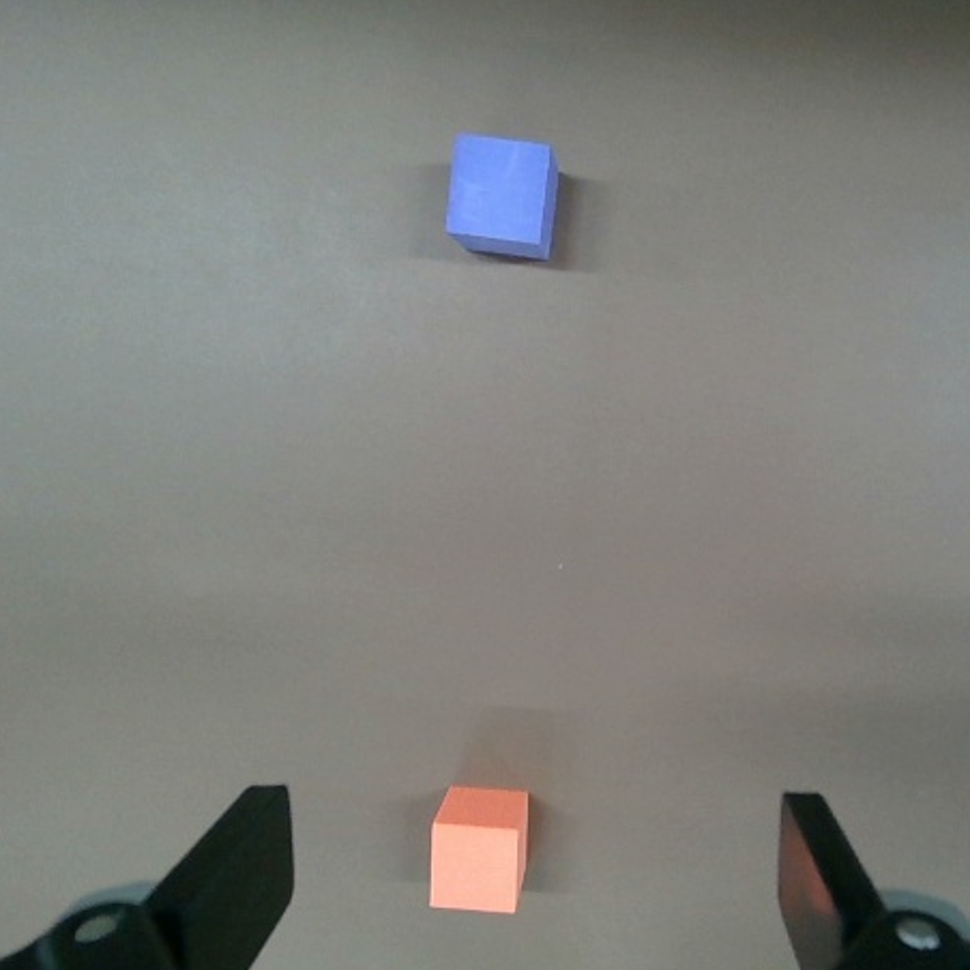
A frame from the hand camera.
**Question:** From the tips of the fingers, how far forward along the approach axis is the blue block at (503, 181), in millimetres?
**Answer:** 369 millimetres from the fingertips.

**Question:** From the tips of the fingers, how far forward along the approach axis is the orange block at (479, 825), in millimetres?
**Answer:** 389 millimetres from the fingertips.

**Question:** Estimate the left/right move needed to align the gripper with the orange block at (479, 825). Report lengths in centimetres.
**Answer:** From here, 6.7 centimetres left.

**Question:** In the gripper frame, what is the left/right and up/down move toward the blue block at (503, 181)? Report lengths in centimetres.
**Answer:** You'd move 4.3 centimetres left and 21.6 centimetres up.

